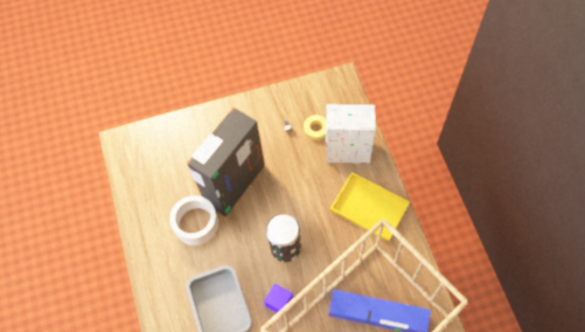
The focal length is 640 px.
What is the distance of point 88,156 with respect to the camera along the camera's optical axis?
2.268m

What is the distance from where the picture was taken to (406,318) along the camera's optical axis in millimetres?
1275

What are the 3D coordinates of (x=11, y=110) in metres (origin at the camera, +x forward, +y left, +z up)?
(2.355, 0.991, 0.196)

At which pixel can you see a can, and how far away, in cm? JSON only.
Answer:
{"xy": [284, 237], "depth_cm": 126.9}

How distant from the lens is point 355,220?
4.565ft

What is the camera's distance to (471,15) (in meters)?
2.462

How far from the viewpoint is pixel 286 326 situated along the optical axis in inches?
50.99

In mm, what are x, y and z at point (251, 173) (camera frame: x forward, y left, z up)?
(1418, 88, -17)

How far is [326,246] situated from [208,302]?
10.68 inches

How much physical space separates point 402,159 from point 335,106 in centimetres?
92.7

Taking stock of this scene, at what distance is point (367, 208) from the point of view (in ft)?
4.640

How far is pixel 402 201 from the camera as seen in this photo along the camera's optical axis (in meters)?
1.415

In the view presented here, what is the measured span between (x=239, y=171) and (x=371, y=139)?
0.934 feet

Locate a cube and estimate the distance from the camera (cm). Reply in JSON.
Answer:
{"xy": [278, 298], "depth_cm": 129.9}

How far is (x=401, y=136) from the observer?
2254mm

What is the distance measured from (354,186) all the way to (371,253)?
16.0 centimetres

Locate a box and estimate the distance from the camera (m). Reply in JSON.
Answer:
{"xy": [228, 160], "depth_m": 1.259}
